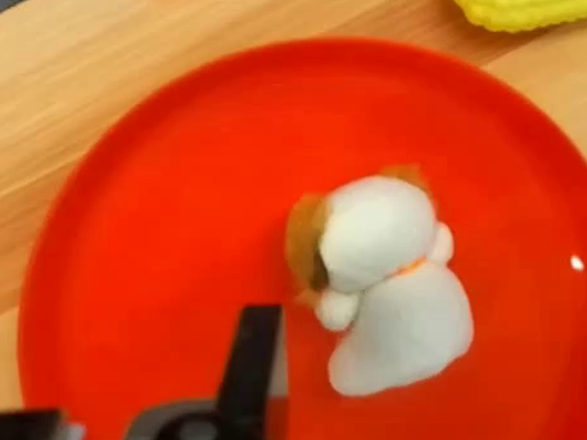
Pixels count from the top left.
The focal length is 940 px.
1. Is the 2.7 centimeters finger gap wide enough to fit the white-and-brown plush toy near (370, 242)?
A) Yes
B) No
B
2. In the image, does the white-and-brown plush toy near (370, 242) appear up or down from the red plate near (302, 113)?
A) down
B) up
A
